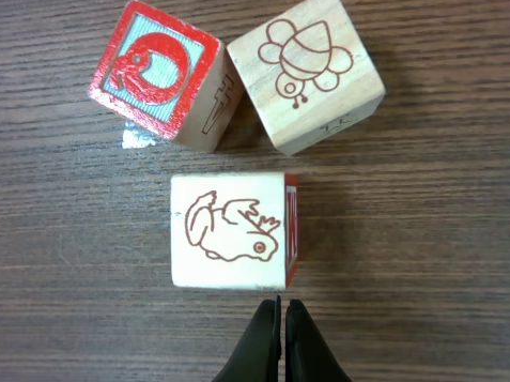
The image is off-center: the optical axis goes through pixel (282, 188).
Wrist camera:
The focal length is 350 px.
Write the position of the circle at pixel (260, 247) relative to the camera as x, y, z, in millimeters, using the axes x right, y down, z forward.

(-5, 15, 86)

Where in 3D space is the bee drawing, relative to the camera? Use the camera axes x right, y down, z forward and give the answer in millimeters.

(8, -31, 84)

